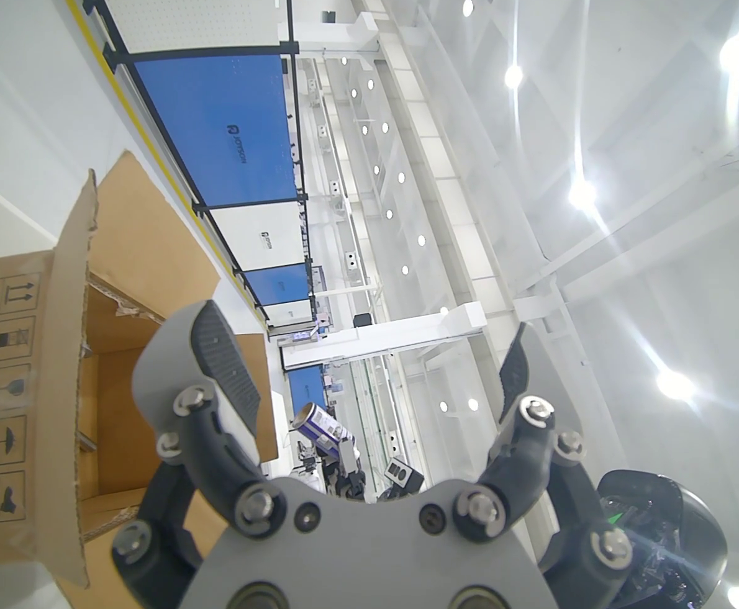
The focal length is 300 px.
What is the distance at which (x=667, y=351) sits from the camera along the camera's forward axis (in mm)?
3264

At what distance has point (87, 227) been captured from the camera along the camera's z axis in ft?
0.547

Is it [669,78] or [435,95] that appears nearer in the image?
[669,78]

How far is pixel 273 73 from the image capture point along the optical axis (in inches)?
76.56

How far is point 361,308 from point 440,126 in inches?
174.64

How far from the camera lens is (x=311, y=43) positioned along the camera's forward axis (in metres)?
6.531

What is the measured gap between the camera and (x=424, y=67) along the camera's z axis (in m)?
6.378

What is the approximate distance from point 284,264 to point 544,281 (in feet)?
13.057

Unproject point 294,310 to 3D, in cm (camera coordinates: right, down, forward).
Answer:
(-137.1, 11.2, 543.5)

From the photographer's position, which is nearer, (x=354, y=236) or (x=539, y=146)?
(x=539, y=146)

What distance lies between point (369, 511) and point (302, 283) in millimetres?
4639

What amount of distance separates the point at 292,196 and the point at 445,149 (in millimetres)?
4465

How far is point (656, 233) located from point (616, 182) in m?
0.791

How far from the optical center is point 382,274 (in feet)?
26.025

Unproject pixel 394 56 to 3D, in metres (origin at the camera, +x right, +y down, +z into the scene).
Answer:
(0.553, -5.738, 6.696)

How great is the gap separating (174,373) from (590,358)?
17.336 feet

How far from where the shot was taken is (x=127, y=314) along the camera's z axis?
351 millimetres

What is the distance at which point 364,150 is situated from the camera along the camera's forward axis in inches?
333.98

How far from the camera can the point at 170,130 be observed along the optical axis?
2147 mm

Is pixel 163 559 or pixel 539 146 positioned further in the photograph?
pixel 539 146

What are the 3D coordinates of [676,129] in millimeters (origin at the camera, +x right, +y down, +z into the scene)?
(3254, -1867, 2825)

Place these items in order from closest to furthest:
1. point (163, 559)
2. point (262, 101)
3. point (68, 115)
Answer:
point (163, 559)
point (68, 115)
point (262, 101)

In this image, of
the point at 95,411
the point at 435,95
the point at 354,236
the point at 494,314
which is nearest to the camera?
the point at 95,411
